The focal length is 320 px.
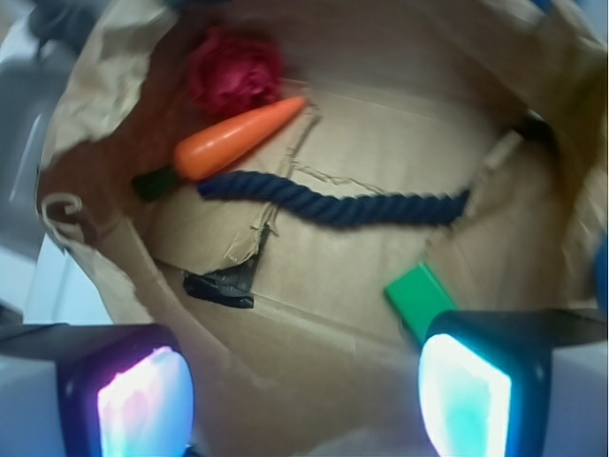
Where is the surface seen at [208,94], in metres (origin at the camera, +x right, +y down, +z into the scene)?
(-0.049, -0.085, 0.190)

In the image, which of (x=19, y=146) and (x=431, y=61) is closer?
(x=431, y=61)

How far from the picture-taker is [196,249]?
0.217m

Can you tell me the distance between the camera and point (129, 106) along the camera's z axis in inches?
5.22

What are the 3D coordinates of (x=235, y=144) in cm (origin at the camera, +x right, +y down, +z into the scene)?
(-3.6, -6.0, 21.0)

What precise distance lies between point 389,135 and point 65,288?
0.860 feet

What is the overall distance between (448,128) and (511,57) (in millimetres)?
65

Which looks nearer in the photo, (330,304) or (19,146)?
(330,304)

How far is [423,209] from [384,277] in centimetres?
5.0

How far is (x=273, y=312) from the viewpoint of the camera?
0.211 meters

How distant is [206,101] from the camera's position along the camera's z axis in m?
0.196

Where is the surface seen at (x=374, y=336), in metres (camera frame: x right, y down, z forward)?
(0.056, 0.068, 0.203)

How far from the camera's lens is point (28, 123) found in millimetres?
324

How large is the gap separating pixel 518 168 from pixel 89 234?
0.240 m

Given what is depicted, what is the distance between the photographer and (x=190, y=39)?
18.1 centimetres

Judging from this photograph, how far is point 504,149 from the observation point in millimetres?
174

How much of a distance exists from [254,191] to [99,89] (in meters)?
0.099

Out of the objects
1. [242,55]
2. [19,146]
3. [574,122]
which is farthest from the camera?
[19,146]

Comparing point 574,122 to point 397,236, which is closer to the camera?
point 574,122

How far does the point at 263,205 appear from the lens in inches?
8.46

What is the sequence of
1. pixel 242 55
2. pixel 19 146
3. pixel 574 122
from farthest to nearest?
pixel 19 146 > pixel 242 55 > pixel 574 122

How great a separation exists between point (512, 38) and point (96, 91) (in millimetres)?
201

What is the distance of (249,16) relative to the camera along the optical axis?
18.7 cm
